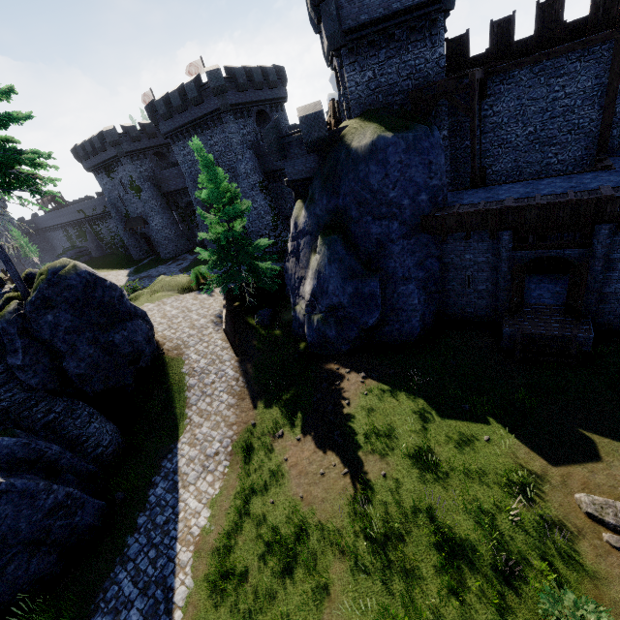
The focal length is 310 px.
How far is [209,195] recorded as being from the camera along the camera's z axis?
18.4m

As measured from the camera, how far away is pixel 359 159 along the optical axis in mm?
15594

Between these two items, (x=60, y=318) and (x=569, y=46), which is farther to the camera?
(x=569, y=46)

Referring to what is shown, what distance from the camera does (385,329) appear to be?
16344 millimetres

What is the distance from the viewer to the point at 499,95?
53.2 ft

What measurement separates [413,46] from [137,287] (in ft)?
86.5

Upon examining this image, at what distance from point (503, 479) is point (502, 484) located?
1.03 feet

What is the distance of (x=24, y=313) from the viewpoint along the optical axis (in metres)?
11.6

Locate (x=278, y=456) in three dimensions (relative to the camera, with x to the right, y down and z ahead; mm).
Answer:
(-1277, 5951, 12570)

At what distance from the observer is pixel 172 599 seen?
9.32 metres

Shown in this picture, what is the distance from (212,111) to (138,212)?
2317cm

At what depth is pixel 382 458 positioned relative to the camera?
1112 centimetres

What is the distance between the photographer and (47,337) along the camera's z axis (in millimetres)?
12031

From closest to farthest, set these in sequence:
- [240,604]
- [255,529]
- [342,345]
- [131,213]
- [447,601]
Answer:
[447,601]
[240,604]
[255,529]
[342,345]
[131,213]

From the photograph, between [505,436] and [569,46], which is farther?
[569,46]

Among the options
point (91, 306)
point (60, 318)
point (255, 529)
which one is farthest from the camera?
point (91, 306)

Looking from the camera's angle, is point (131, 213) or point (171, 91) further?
point (131, 213)

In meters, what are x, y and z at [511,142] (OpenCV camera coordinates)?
(11.07, -9.16, 16.98)

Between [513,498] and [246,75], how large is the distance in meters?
38.1

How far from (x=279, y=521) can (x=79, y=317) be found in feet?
36.7

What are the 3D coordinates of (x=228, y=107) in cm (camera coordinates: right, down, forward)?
(-762, -1889, 2886)

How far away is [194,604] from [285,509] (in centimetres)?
347

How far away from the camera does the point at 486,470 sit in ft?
32.3
